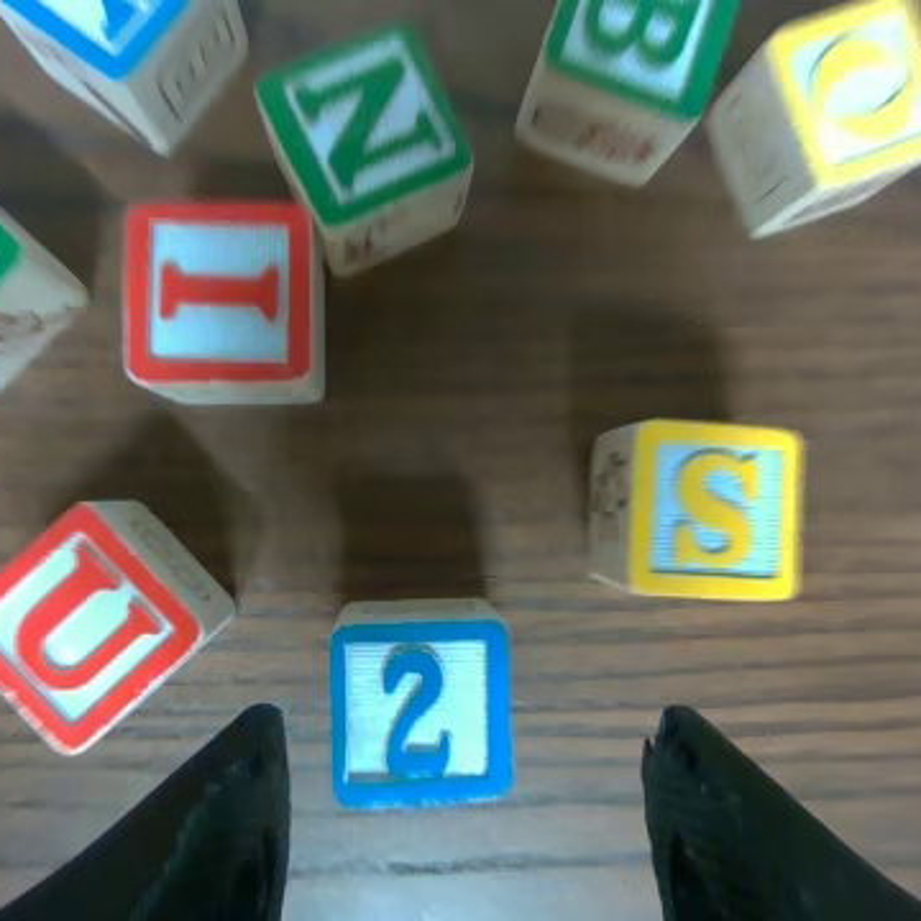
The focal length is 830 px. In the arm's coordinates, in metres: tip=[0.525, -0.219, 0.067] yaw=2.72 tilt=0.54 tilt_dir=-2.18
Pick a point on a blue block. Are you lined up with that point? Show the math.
Blue block: pixel (418, 669)
Going straight down, the gripper lands at: (425, 685)
Error right in the picture ~ -0.001 m
Error up in the picture ~ 0.003 m
Picture right, in the arm's axes = (cos(yaw), sin(yaw)) = (cos(2.72), sin(2.72)) = (-0.912, 0.409)
Picture up, in the arm's axes = (-sin(yaw), cos(yaw)) = (-0.409, -0.912)
Move = error right * picture right + error up * picture up = -0.001 * (-0.912, 0.409) + 0.003 * (-0.409, -0.912) = (0.000, -0.003) m
New position = tip + move = (0.525, -0.219) + (0.000, -0.003) = (0.525, -0.222) m
Distance to move = sqrt(0.000**2 + (-0.003)**2) = 0.003 m
Lined up (within 0.02 m)? 0.003 < 0.02, so yes
